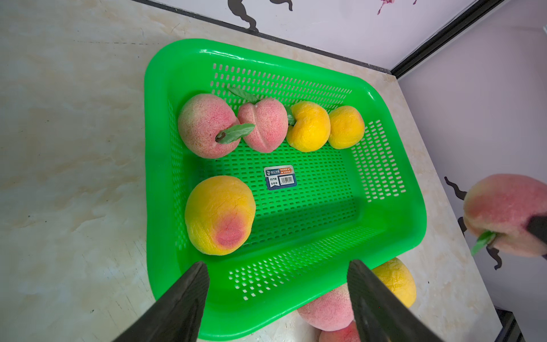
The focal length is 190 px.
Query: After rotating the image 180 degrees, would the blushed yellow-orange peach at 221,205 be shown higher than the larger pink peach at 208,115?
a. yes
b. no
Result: a. yes
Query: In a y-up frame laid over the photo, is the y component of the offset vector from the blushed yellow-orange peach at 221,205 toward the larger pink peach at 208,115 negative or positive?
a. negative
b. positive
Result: b. positive
